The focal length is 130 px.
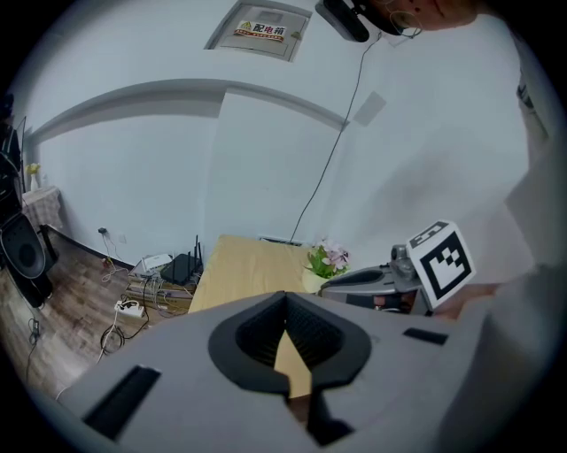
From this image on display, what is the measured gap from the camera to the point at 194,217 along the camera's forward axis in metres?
0.781

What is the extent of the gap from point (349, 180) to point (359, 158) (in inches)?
5.37

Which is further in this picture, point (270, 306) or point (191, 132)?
point (191, 132)

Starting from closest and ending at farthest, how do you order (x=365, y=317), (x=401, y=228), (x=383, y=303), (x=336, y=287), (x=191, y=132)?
(x=365, y=317), (x=383, y=303), (x=336, y=287), (x=401, y=228), (x=191, y=132)

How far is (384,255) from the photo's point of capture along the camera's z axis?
1.490ft

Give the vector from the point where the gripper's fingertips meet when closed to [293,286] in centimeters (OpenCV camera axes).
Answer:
(3.0, 16.3, 34.5)

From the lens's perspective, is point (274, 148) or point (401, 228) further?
point (274, 148)

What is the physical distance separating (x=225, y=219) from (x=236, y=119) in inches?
21.27

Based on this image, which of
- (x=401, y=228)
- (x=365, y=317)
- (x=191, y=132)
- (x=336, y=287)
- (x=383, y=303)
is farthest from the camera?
(x=191, y=132)

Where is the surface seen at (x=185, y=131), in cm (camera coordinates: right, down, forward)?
(-56.1, -54.8, 57.0)

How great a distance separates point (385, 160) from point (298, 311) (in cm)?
69.9

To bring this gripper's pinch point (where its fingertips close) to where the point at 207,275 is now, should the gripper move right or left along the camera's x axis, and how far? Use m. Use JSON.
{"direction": "left", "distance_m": 0.249}

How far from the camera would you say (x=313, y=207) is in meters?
0.791

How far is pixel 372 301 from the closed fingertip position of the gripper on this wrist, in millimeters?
108

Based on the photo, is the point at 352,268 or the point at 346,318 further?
the point at 352,268

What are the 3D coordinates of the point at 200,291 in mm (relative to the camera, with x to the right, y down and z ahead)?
(-233, 185, 322)

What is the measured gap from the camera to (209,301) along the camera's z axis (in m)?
0.307

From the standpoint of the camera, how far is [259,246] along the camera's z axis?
628 millimetres

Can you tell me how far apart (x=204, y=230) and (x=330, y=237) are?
0.776 m

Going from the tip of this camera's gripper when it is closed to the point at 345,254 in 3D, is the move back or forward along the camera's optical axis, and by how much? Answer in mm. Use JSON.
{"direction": "forward", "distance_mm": 314}

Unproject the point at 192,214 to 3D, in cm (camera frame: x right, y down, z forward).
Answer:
(-58.7, -7.7, 77.1)

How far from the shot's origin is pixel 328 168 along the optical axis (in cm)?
70.0

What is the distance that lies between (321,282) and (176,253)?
103.2cm

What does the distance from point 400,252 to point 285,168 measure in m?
0.656

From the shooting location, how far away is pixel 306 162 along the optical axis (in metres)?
0.687

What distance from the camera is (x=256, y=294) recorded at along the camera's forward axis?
0.380 metres

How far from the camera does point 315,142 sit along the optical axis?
2.127ft
